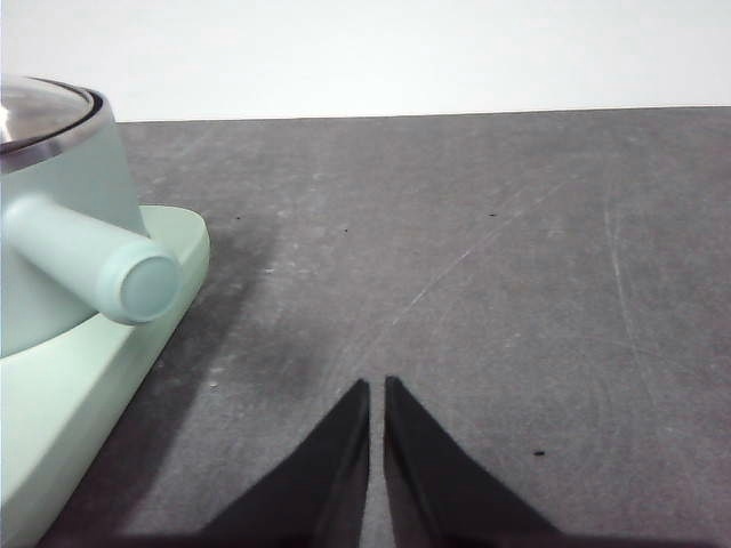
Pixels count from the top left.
In this image, the depth of the desk at (479, 250) is roughly 393 mm.
In camera coordinates, point (596, 403) has a depth of 264 mm.
Relative to the camera, point (467, 502) sits at a depth of 72 mm.
Measured from the camera, point (587, 424) is 254 mm away.
The distance between the lens and point (133, 315) is 178 mm.
Point (292, 156) is at a depth of 574 mm.
The distance between the lens and point (45, 24) is 655 mm.
